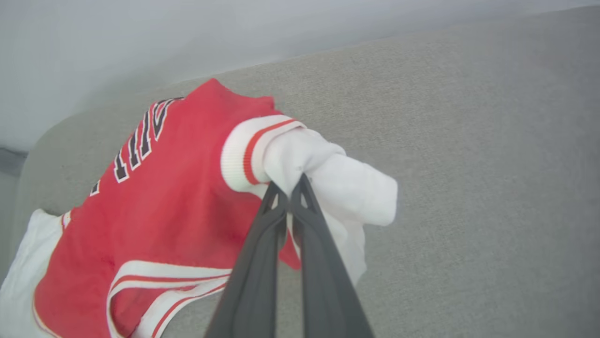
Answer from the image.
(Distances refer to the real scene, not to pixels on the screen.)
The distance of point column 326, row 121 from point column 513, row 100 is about 25.3 centimetres.
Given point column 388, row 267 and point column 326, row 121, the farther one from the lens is point column 326, row 121.
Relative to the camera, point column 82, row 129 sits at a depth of 27.6 centimetres.
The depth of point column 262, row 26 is 42.2 centimetres.
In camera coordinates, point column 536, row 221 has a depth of 23.6 centimetres.
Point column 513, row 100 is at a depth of 28.8 centimetres.
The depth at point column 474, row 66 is 31.2 centimetres.
